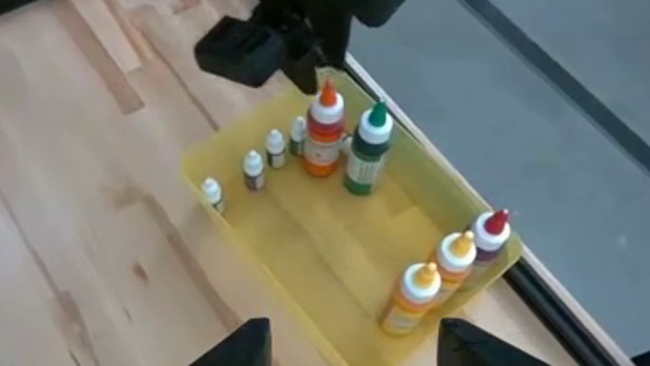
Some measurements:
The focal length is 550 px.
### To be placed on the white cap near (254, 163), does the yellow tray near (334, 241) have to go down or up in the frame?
up

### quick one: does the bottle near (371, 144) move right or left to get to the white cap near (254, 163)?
left

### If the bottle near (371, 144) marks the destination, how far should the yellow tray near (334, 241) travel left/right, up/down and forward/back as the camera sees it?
right 1.2in / up 3.2in / back 1.9in

